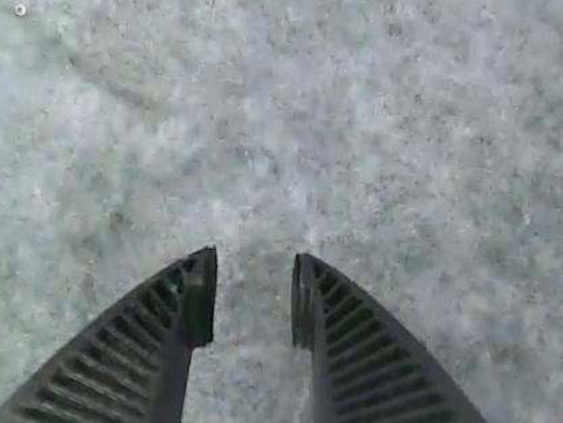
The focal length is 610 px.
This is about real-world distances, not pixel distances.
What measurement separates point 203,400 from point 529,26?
0.125m

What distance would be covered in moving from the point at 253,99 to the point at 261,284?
47 millimetres

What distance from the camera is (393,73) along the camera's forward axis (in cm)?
15.6

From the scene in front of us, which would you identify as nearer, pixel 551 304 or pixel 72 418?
pixel 72 418

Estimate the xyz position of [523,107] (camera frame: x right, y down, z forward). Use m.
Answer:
(0.062, -0.027, 0.156)

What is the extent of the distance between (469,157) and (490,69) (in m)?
0.024

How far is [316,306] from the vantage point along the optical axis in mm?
113

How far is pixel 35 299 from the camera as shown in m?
0.148

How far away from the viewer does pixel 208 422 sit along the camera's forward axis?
14.1 cm

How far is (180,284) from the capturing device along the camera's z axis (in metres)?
0.122

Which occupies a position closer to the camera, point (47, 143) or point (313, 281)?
point (313, 281)

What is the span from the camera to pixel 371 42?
6.17 inches

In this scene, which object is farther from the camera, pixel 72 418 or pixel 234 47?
pixel 234 47

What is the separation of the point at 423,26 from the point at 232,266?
8.0cm

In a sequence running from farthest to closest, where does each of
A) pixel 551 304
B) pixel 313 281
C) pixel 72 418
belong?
pixel 551 304, pixel 313 281, pixel 72 418

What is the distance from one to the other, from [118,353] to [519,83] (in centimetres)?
11.9

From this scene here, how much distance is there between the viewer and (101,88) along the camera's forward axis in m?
0.154

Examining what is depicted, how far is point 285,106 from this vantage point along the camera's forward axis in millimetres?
154

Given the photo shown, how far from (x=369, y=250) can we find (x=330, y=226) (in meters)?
0.011

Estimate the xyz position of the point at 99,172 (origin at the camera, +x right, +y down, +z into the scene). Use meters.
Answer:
(-0.045, -0.010, 0.151)

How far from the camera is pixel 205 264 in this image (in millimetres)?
129

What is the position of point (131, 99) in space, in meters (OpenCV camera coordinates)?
(-0.038, -0.029, 0.154)

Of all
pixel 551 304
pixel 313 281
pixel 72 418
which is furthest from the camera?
pixel 551 304
